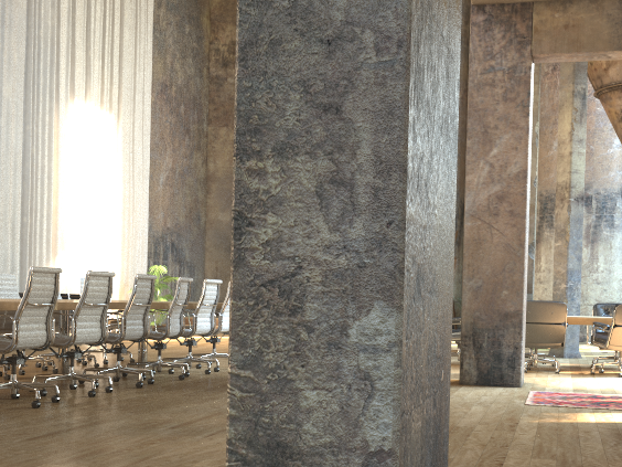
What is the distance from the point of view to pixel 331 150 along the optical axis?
7.96ft

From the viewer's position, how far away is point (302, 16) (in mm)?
2469

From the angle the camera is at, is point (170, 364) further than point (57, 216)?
No

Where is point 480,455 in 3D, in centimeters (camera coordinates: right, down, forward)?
(93, 122, 529)

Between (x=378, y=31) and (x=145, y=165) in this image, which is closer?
(x=378, y=31)

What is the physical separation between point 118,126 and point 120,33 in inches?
73.8

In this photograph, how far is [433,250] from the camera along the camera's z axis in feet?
9.52

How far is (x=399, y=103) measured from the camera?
239 centimetres

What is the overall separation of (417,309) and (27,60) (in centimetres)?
1522

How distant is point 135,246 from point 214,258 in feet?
15.6

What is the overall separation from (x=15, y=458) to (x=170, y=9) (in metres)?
19.4

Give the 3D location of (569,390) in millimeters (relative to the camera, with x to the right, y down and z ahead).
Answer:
(2562, 1556, 9598)

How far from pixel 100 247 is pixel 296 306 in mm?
17147

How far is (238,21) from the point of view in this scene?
2513 millimetres

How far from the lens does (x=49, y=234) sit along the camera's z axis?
1710cm

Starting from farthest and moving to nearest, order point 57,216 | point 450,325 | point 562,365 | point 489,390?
point 57,216, point 562,365, point 489,390, point 450,325

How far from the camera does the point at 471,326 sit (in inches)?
390

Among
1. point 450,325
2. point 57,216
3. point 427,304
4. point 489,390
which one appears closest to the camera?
point 427,304

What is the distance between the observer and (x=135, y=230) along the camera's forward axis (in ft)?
67.8

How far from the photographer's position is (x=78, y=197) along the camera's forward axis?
18.3 m

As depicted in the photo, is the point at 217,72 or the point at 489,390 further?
the point at 217,72

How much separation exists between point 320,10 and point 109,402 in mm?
5460

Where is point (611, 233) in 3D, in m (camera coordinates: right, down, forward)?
(6.87, 0.03, 22.54)
